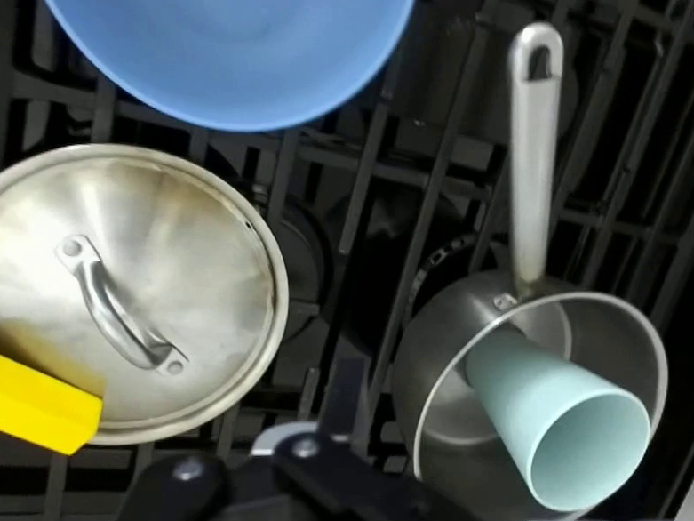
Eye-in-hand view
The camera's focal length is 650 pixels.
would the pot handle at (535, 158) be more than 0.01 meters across Yes
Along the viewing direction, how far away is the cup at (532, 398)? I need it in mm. 407 millimeters
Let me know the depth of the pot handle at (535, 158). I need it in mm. 344 millimeters
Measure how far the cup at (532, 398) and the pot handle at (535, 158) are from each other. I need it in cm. 15.0 centimeters
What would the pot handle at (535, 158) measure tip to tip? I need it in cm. 14.7 centimeters
